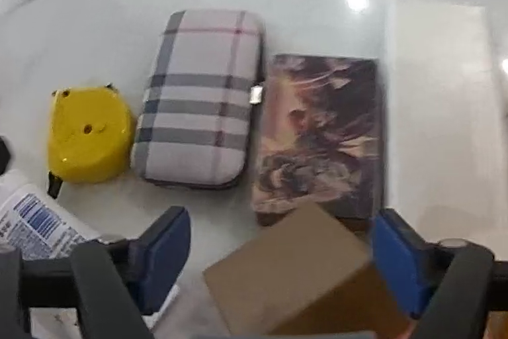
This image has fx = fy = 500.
In comparison to the brown cardboard box seen at [298, 278], how is the plaid case seen at [199, 99] placed relative to the camera: farther or closer?
=> farther
Seen from the wrist camera, is moving the plaid case seen at [199, 99] toward the brown cardboard box seen at [298, 278] a move to the right or to the left?
=> right
In the camera view, which way is the dark printed box seen at [325, 132] from the white box seen at [444, 106]: left or right?
=> left
Which way sideways should the yellow tape measure move so that it sits halfway across the photo horizontally?
=> right
To put the plaid case seen at [199, 99] at the brown cardboard box seen at [298, 278], which way in the frame must it move? Answer with up or down.
=> down
